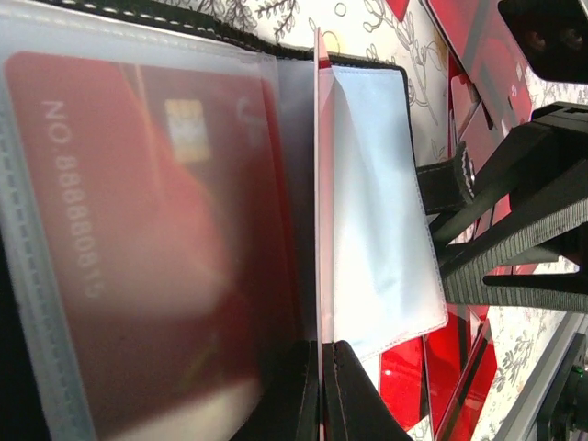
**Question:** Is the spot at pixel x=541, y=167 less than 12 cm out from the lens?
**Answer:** no

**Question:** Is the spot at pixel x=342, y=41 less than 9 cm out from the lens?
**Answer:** no

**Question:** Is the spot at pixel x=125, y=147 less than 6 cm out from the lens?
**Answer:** no

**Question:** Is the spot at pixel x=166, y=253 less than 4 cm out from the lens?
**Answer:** no

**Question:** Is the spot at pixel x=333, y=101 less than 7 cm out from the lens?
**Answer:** no

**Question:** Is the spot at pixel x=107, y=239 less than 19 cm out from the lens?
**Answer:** yes

